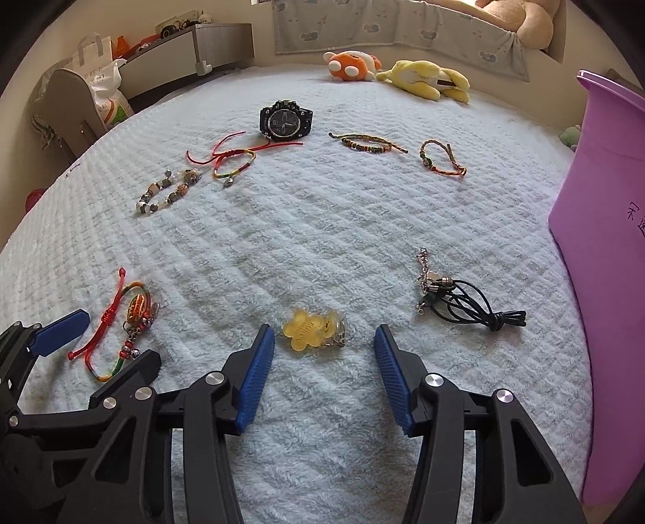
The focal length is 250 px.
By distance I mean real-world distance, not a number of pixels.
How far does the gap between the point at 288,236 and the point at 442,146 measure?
23.1 centimetres

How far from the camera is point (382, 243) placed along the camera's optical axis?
0.520ft

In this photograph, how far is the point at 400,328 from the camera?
0.122 meters

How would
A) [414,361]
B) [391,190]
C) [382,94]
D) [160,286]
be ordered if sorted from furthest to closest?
[382,94]
[391,190]
[160,286]
[414,361]

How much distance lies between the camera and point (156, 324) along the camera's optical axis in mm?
121

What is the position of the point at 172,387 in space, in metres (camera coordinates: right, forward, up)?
(-0.078, 0.100, -0.058)

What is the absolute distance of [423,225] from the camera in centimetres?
17.1

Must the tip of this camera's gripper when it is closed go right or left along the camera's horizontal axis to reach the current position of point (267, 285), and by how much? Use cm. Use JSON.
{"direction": "left", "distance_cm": 3.3}

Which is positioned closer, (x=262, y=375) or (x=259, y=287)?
(x=262, y=375)

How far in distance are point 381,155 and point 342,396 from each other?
0.233 m

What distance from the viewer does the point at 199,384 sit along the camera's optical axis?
0.073 meters

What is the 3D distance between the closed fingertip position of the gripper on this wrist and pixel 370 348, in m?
0.025

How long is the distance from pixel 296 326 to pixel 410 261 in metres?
0.082

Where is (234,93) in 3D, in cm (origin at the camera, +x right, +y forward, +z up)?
(-22.2, 46.5, 45.3)

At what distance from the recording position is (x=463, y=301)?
127mm

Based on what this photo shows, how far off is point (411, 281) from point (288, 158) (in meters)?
0.172

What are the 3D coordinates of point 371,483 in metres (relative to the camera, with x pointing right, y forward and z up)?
(0.020, 0.078, -0.090)

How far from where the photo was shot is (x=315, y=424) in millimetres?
95

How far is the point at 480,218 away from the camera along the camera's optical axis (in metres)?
0.181

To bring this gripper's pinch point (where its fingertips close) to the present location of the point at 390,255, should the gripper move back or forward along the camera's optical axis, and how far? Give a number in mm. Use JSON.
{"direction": "forward", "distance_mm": 24}

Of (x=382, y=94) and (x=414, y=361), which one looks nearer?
(x=414, y=361)

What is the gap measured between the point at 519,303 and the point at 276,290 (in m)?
0.162

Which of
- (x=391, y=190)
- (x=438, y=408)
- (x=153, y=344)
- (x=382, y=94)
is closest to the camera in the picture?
(x=438, y=408)

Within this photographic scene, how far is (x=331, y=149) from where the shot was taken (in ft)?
0.788

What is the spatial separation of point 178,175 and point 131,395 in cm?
24.3

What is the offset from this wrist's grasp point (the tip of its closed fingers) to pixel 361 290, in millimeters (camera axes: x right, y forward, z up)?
(19, 7, 28)

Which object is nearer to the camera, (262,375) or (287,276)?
(262,375)
